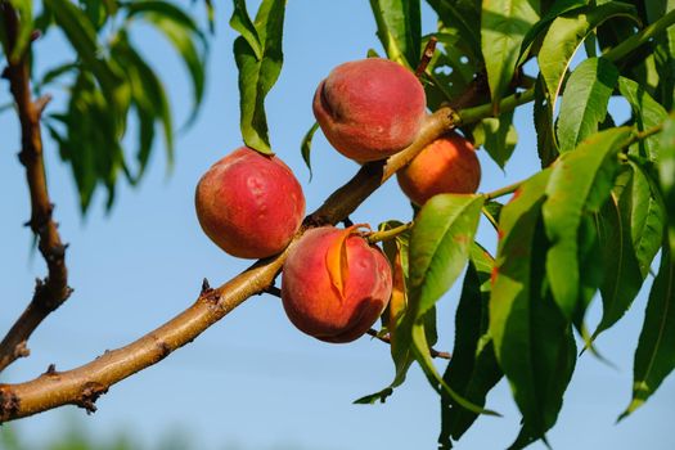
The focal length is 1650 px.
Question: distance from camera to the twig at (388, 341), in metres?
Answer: ~1.147 metres

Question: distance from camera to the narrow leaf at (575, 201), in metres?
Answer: ~0.862 metres

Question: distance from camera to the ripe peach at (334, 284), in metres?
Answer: ~1.077 metres

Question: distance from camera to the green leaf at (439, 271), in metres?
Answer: ~0.903 metres

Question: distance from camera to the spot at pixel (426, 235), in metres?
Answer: ~0.921 metres

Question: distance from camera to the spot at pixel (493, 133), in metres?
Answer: ~1.304 metres

